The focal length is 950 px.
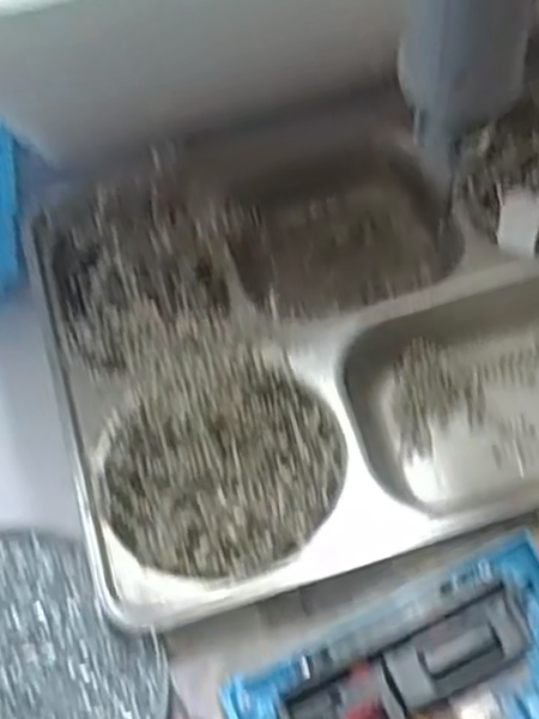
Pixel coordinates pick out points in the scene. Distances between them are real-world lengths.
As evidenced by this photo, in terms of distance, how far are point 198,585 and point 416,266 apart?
0.637 feet

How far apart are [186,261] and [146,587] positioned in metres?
0.149

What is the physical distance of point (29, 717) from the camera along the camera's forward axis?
385 mm

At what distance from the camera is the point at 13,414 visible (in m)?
0.459

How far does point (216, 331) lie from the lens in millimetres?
410

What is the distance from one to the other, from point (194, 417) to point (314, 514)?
0.204 ft

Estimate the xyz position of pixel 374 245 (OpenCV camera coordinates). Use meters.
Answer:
(0.053, -0.057, 0.481)

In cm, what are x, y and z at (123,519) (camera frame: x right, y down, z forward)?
(-5.7, 6.5, 38.7)

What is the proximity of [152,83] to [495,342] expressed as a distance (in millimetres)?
195

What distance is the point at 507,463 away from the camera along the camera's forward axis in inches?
16.26

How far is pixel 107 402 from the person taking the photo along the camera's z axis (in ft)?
1.347

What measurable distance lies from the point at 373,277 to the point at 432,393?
0.225 feet

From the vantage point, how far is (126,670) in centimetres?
38.4

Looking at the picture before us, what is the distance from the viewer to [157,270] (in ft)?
1.430

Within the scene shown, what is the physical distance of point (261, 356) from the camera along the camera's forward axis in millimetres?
408

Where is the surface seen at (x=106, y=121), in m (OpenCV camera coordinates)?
(-0.071, -0.106, 0.455)

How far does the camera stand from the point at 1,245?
1.618 ft
